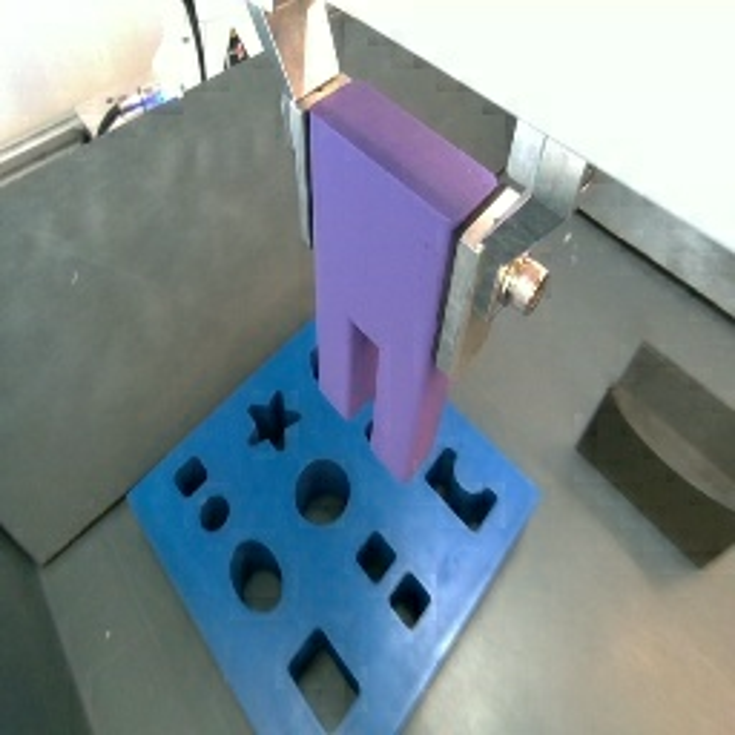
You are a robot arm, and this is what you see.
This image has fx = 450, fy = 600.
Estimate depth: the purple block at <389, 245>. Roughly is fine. The depth is 13 cm.
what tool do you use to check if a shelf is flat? a spirit level
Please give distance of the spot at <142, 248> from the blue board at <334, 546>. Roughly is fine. They're about 26 cm apart.
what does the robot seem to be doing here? fitting a block into a board with holes
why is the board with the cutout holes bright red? it's actually blue, not red.
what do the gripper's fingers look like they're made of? metal
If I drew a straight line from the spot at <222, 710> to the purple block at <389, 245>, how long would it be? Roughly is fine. Around 30 cm, point to point.
